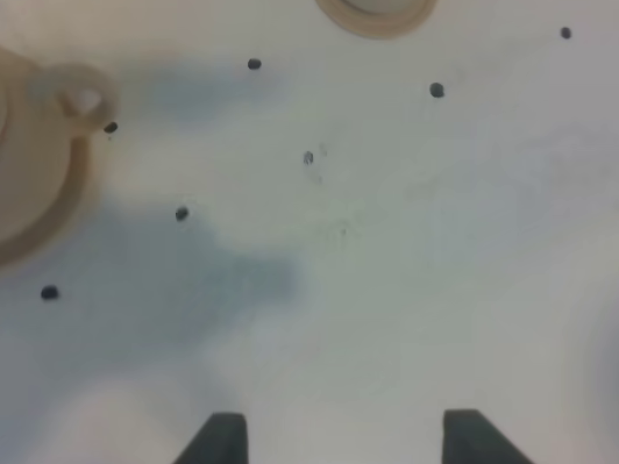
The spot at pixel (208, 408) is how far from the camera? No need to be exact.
0.33 m from the camera.
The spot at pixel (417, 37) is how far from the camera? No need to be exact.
0.38 m from the camera.
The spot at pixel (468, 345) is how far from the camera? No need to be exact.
0.35 m from the camera.
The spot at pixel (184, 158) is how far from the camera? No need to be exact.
0.35 m from the camera.
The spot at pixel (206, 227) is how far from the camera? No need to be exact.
0.34 m from the camera.
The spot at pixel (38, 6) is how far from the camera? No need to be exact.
0.36 m from the camera.
